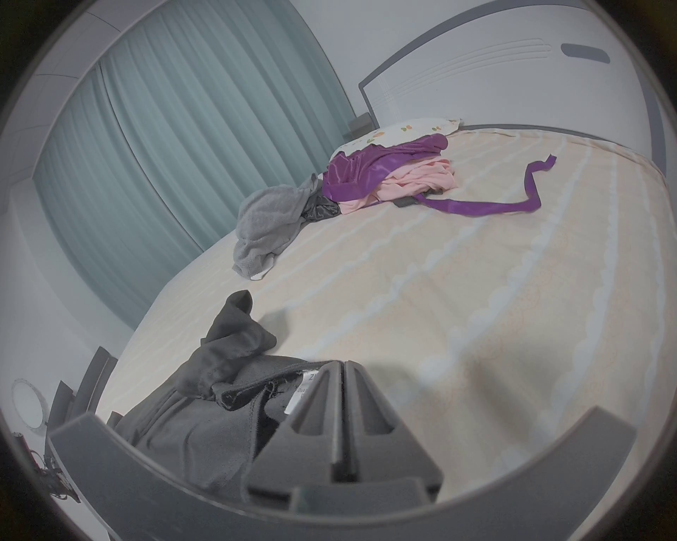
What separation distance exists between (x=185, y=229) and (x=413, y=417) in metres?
1.812

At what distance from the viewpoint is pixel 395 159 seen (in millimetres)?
299

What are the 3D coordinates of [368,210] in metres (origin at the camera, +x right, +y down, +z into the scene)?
(0.059, -0.116, 0.338)

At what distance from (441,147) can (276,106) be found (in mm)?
1394

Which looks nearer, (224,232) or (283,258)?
(283,258)

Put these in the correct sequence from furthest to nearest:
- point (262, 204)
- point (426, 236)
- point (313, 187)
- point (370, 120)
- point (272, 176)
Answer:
point (272, 176) → point (370, 120) → point (313, 187) → point (262, 204) → point (426, 236)

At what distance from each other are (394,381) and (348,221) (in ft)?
0.932

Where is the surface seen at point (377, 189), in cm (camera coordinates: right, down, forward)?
(7.6, -15.8, 33.3)

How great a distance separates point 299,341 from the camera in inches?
6.87

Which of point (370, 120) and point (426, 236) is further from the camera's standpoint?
point (370, 120)

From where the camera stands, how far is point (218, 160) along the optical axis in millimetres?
1101

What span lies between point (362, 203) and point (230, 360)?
0.337 metres

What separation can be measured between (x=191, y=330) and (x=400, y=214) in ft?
1.491

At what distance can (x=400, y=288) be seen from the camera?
16.9 cm

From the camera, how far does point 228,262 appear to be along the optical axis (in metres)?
0.524

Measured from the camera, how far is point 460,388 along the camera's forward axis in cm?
8.7

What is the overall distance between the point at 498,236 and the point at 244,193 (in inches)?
61.59

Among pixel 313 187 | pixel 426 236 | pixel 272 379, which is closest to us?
pixel 272 379

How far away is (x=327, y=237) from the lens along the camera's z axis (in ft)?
1.071

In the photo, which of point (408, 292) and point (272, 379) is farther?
point (408, 292)

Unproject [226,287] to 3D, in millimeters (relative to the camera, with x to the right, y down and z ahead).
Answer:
(-246, 38, 367)

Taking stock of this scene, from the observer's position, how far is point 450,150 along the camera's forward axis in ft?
1.349

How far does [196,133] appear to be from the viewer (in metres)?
0.936
